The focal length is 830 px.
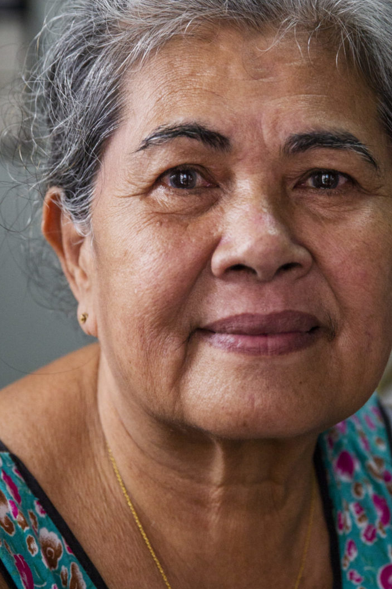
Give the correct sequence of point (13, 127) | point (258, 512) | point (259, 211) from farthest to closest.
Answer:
point (13, 127)
point (258, 512)
point (259, 211)

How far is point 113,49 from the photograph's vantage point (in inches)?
41.8

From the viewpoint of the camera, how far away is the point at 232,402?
94 centimetres

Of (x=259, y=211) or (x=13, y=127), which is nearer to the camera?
(x=259, y=211)

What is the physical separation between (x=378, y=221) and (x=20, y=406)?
0.52 metres

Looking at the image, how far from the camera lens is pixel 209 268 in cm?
96

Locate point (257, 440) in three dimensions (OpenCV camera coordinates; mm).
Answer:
(75, 178, 1011)

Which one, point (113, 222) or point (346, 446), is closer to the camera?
point (113, 222)

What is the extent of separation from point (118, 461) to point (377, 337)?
0.39 meters

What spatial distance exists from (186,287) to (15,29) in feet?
8.68

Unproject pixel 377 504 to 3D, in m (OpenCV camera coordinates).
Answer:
(0.27, 0.31, 1.22)

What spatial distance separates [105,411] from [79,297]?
0.16 meters

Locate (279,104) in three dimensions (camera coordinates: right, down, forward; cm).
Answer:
(10, -22, 96)

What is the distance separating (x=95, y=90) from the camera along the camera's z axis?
1.07 m

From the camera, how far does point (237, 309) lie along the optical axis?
0.94 metres

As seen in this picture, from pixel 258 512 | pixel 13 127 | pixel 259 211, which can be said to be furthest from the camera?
pixel 13 127

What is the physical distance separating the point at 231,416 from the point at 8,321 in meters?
2.56

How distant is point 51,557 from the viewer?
3.18ft

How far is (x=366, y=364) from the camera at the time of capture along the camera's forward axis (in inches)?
39.2

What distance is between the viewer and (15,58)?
330 centimetres

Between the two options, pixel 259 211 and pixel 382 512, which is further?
pixel 382 512

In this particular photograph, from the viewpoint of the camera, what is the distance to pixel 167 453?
107 cm

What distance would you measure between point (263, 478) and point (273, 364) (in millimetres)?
226
